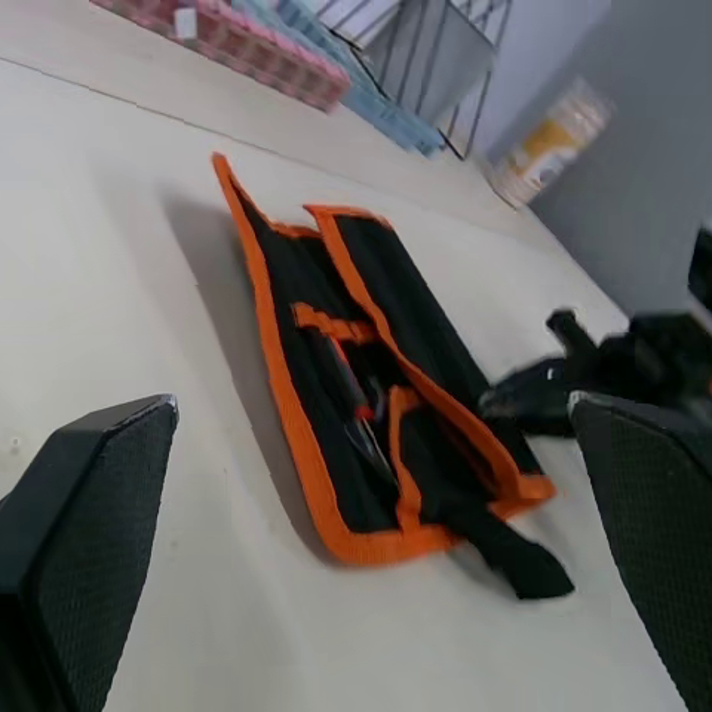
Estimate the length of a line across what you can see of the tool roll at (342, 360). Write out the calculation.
Real size: about 18.1 cm
Opposite edges: (214, 155), (456, 541)
Size in the image = sqrt((456 - 214)^2 + (541 - 155)^2) = 456 px
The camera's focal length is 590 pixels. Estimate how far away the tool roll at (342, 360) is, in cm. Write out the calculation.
Distance from the camera = focal length * real size / size in the image = 590 * 18.1 / 456 = 23.4 cm
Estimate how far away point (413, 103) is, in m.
0.632
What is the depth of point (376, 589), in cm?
17.4
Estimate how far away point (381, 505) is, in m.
0.194
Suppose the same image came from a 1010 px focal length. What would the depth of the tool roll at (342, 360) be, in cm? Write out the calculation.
Distance from the camera = focal length * real size / size in the image = 1010 * 18.1 / 456 = 40.1 cm
